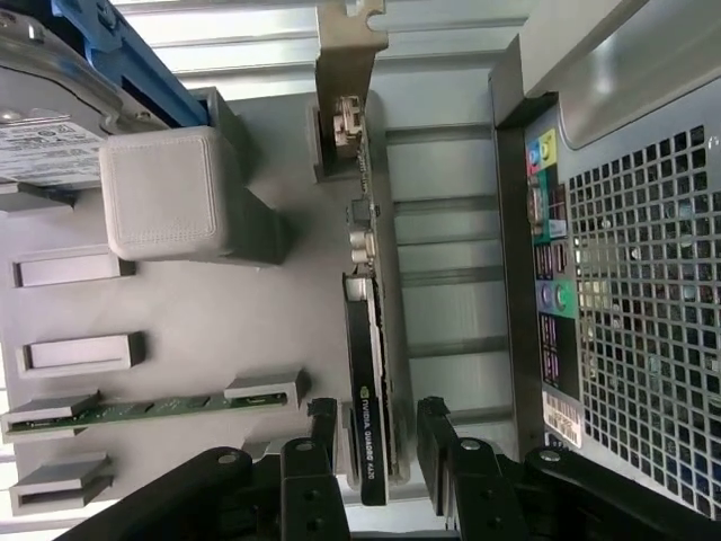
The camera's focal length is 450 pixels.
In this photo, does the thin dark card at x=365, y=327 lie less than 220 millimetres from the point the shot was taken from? yep
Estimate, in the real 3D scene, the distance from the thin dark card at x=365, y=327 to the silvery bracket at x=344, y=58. 90 millimetres
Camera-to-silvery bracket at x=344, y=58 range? 126 millimetres
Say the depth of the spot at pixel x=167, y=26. 243 millimetres
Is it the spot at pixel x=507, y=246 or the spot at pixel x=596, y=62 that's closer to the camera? the spot at pixel x=596, y=62
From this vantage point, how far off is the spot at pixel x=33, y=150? 162 millimetres
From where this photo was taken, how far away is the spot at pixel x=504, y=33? 246 millimetres
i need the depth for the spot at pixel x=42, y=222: 236 millimetres
